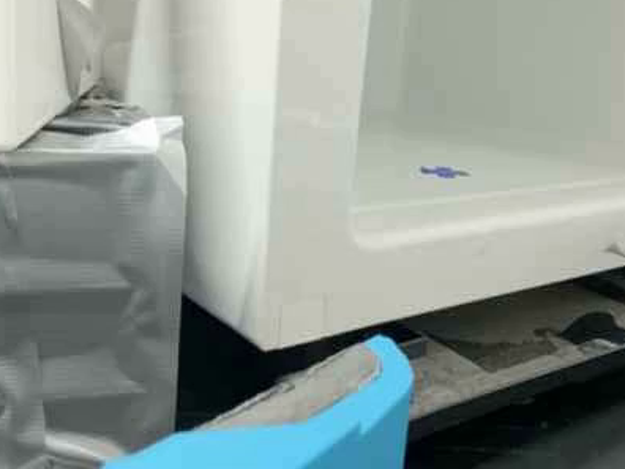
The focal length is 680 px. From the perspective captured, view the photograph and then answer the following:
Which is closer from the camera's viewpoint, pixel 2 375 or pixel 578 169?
pixel 2 375

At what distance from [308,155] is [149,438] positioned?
0.341 ft

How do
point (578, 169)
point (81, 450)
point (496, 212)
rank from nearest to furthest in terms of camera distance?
point (81, 450) → point (496, 212) → point (578, 169)

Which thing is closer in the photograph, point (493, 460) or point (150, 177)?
point (150, 177)

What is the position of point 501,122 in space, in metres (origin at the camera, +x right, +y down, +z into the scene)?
(0.113, -0.067, 0.423)

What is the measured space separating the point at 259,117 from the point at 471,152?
0.23 m

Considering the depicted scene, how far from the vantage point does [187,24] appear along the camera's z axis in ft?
0.79

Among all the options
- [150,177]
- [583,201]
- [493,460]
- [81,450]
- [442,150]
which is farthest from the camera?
[442,150]

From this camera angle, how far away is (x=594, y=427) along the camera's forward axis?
0.28 meters

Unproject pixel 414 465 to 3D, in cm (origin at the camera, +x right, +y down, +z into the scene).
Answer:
(3.6, 8.3, 24.5)

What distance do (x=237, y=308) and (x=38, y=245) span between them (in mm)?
70

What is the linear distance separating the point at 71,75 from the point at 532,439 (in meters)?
0.22

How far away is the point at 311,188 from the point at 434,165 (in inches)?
6.70

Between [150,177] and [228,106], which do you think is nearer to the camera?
[150,177]

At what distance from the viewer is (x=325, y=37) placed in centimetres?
20.7

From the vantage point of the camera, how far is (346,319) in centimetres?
24.3

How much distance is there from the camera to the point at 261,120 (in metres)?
0.21

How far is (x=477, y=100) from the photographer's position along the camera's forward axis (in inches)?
17.06

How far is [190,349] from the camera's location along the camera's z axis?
0.27m

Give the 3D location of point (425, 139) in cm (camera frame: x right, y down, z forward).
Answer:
(7.1, -5.9, 43.8)

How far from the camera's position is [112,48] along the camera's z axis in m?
0.29

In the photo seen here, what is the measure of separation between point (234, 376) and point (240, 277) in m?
0.06

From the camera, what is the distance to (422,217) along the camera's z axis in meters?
0.26
